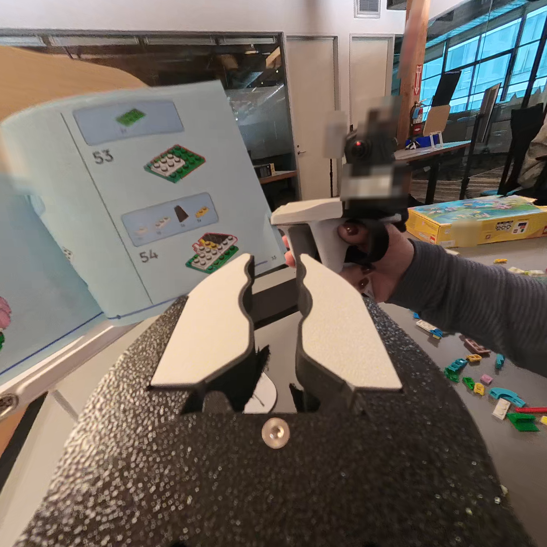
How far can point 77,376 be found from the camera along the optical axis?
0.38m

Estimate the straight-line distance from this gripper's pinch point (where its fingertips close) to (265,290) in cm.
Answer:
38.3

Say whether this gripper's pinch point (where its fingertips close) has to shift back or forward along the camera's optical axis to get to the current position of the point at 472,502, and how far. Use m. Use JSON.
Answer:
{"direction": "back", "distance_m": 0.102}

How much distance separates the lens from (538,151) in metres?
1.56

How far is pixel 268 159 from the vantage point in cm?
383.3

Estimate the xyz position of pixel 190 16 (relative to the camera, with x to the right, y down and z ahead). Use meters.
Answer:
(-0.992, -3.055, 2.733)

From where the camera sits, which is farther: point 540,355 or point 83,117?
point 540,355

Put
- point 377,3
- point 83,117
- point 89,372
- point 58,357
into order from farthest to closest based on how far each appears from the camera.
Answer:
point 377,3, point 89,372, point 58,357, point 83,117

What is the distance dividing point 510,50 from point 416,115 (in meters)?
3.55

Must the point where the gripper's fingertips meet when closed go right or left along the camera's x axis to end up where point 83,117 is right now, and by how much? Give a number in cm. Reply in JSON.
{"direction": "left", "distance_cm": 11.1}

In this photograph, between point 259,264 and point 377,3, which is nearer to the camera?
point 259,264

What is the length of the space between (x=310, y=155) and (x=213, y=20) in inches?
84.16

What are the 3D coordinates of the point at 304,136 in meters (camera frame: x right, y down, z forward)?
(0.541, -2.356, 3.942)

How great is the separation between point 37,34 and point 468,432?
4157 mm

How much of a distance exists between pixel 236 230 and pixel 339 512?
5.87 inches

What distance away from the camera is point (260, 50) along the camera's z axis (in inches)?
128.10

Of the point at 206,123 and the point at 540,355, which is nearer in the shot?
the point at 206,123

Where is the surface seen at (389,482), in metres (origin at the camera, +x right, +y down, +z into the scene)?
(0.022, 0.039, 0.043)

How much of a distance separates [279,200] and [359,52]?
105.72 inches

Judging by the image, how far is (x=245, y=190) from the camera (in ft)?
0.54

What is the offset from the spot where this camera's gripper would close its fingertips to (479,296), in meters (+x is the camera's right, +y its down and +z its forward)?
(0.182, 0.030, 0.060)

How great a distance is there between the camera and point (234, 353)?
2.79 inches

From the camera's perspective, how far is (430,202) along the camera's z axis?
9.913 ft

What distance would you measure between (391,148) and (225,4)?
13.721 feet

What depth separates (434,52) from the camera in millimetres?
4982

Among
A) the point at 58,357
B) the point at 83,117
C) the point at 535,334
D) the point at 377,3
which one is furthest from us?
the point at 377,3

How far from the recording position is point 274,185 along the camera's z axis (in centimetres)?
409.9
